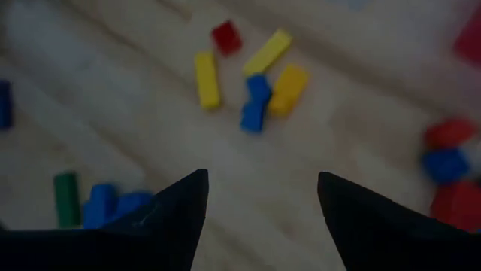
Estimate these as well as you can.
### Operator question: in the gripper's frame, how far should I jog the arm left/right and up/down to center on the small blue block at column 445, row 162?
right by 8.1 inches and down by 2.4 inches

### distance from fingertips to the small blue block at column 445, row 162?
approx. 10.1 inches

